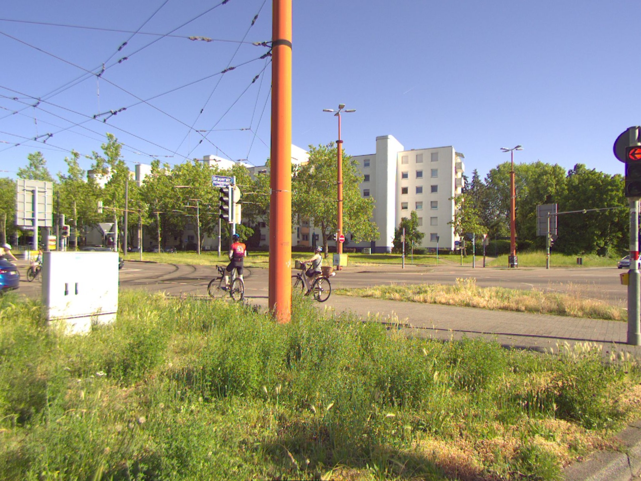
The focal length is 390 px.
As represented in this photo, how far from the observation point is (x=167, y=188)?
188 feet

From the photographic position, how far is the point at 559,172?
255ft

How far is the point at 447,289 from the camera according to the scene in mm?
12697

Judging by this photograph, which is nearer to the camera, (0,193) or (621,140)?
(621,140)

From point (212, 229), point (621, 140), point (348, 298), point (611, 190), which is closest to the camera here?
point (621, 140)

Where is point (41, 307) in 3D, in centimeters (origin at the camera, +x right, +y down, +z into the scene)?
(-457, 106, 625)

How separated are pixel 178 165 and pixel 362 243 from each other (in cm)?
3636

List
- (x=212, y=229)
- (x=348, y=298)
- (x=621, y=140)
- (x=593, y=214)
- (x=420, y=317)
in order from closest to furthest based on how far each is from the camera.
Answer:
1. (x=621, y=140)
2. (x=420, y=317)
3. (x=348, y=298)
4. (x=593, y=214)
5. (x=212, y=229)

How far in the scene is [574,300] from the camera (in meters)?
10.1

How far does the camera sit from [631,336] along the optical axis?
6815 millimetres

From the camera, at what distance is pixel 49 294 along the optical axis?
6262 millimetres

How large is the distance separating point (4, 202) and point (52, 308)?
72751 mm

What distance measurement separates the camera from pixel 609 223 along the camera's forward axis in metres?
63.0

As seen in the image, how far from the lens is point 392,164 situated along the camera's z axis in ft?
240

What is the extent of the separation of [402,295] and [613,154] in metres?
6.70

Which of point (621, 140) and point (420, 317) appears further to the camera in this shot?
point (420, 317)

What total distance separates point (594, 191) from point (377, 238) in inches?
1272

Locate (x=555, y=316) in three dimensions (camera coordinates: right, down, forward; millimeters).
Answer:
(5231, 1642, 9073)

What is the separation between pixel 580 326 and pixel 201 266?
26.9m

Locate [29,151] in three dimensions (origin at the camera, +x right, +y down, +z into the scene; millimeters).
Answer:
(-40760, -11967, 53362)

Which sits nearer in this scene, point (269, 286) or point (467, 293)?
point (269, 286)

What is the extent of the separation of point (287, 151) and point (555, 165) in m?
84.5

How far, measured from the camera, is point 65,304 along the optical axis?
21.1 feet
